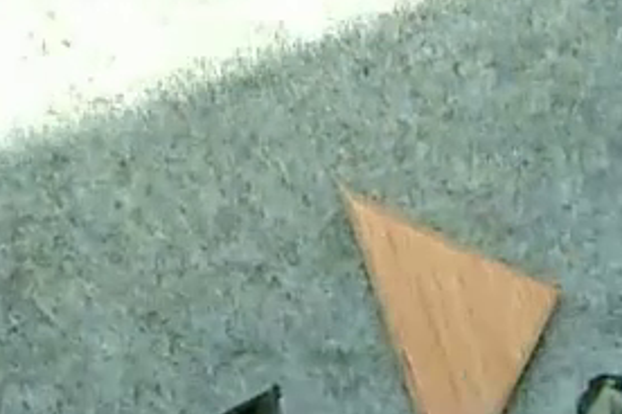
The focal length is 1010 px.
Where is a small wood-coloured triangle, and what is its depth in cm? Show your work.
Position in the image: (451, 322)
Edges: (394, 348), (558, 291)
Size in pixels = √((558 - 394)² + (348 - 291)²) = 174 px
Real size ≈ 2.6 cm
Distance = focal length × real size / size in pixels = 1010 × 2.6 / 174 = 15.1 cm
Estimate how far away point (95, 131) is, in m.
0.166
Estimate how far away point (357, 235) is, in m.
0.159
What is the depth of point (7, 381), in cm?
17.0
